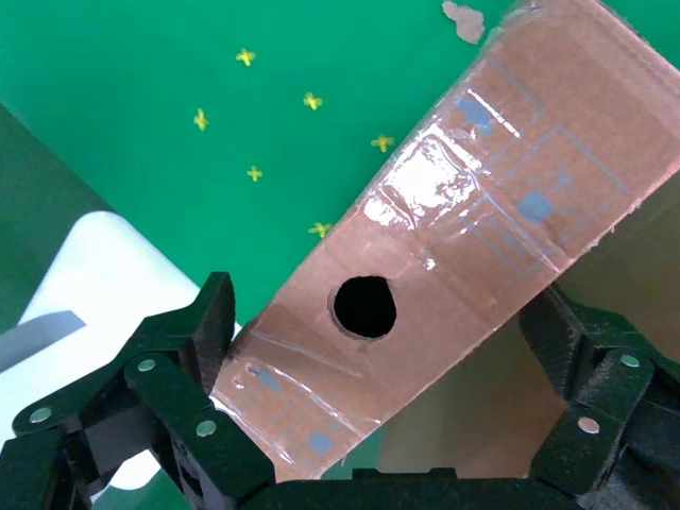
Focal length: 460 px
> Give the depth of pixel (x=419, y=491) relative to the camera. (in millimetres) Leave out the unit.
68
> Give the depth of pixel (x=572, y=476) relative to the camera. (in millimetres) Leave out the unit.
71
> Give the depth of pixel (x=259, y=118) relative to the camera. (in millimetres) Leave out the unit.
357
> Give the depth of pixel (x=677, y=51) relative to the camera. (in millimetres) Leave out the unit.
268
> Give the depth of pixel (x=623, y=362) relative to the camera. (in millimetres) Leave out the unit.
100
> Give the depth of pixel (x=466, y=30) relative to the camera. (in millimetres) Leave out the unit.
296
